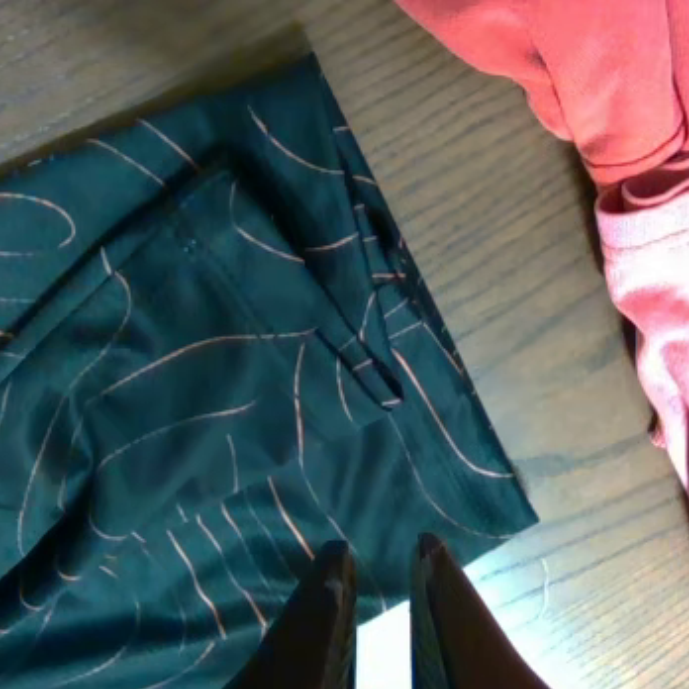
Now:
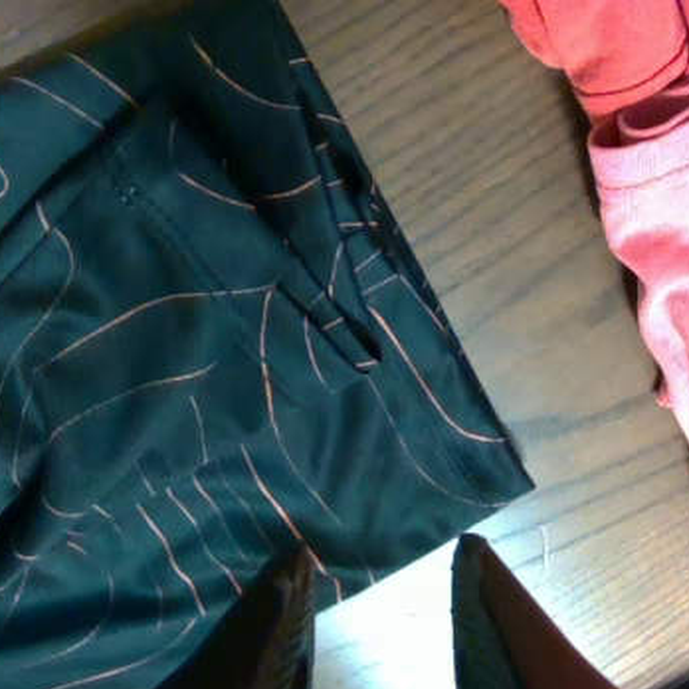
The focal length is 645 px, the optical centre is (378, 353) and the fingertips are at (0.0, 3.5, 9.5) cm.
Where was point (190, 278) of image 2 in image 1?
[241, 322]
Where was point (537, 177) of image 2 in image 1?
[547, 235]
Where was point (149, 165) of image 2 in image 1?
[210, 220]
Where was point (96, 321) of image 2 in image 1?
[147, 358]
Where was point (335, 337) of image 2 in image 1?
[363, 377]
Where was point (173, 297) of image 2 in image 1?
[223, 338]
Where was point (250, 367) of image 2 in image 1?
[284, 403]
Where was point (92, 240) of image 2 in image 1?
[151, 285]
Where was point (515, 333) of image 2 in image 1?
[523, 376]
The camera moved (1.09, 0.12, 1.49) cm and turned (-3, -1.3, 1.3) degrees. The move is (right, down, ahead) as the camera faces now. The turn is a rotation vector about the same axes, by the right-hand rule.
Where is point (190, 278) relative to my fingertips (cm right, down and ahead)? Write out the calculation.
In image 1: (241, 322)
Lens distortion: small
Corrected for the turn = (241, 322) rotated by (3, 1.3, -1.3) degrees = (255, 291)
Parallax in x = 255 - 190 = 65 px
Pixels from centre = 255 - 378 = -123 px
Depth = (focal length × move right - pixels from centre × move ahead) / parallax = (645 × 1.09 - (-123) × 1.49) / 65 = (703.05 - (-183.27)) / 65 = 886.32 / 65 = 13.6 cm
Right of the camera = (x - centre x) × depth / focal length = (190 - 378) × 13.6 / 645 = -4.0 cm
Down from the camera = (y - centre y) × depth / focal length = (278 - 353) × 13.6 / 645 = -1.6 cm
From the fingertips = (right, down, depth) - fingertips = (-4.0, -1.6, 13.6) - (0.0, 3.5, 9.5) = (-4.0, -5.1, 4.1) cm
Between the fingers? no
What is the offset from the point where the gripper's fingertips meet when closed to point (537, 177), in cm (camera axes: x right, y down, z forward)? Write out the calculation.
In image 1: (547, 235)
Lens distortion: small
Corrected for the turn = (547, 235) rotated by (3, 1.3, -1.3) degrees = (562, 195)
Parallax in x = 562 - 537 = 25 px
Pixels from centre = 562 - 378 = 184 px
Depth = (focal length × move right - pixels from centre × move ahead) / parallax = (645 × 1.09 - 184 × 1.49) / 25 = (703.05 - 274.16) / 25 = 428.89 / 25 = 17.2 cm
Right of the camera = (x - centre x) × depth / focal length = (537 - 378) × 17.2 / 645 = 4.2 cm
Down from the camera = (y - centre y) × depth / focal length = (177 - 353) × 17.2 / 645 = -4.7 cm
From the fingertips = (right, down, depth) - fingertips = (4.2, -4.7, 17.2) - (0.0, 3.5, 9.5) = (4.2, -8.2, 7.7) cm
Between the fingers? no
